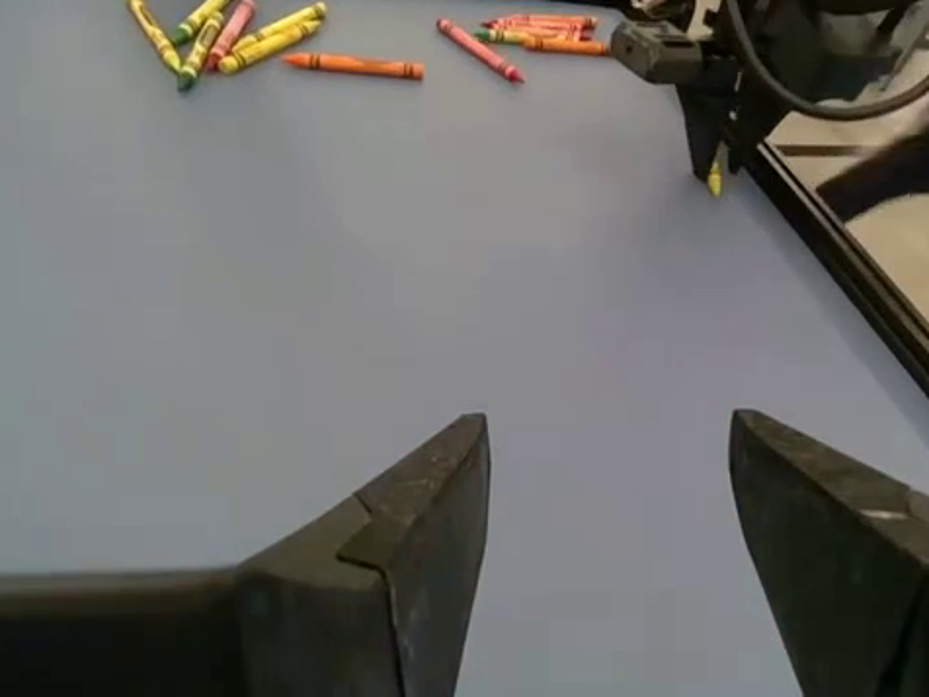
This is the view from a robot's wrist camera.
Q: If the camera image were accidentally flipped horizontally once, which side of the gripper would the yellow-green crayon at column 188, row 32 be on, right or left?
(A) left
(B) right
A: (B)
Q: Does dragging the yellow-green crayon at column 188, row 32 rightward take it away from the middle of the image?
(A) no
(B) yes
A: (A)
